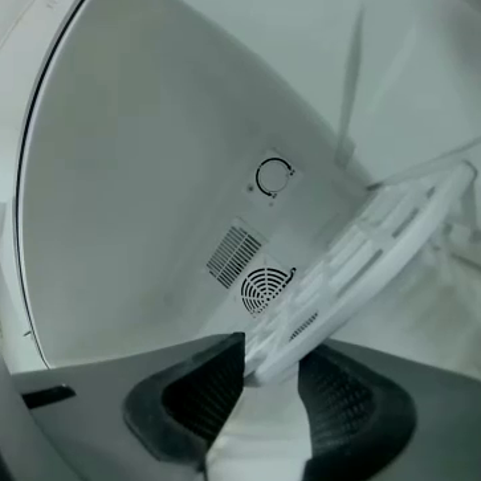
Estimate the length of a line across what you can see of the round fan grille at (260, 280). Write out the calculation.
Physical size ~ 4.5 cm
Opposite edges: (251, 271), (276, 295)
Size in pixels = sqrt((276 - 251)**2 + (295 - 271)**2) = 35 px
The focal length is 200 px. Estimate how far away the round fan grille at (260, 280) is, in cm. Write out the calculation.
Distance = focal length * physical size / size in pixels = 200 * 4.5 / 35 = 25.7 cm
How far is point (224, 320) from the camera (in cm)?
29.3
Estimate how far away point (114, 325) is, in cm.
20.9
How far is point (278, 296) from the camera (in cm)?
24.9
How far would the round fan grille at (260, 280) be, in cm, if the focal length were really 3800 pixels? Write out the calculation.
Distance = focal length * physical size / size in pixels = 3800 * 4.5 / 35 = 488.6 cm
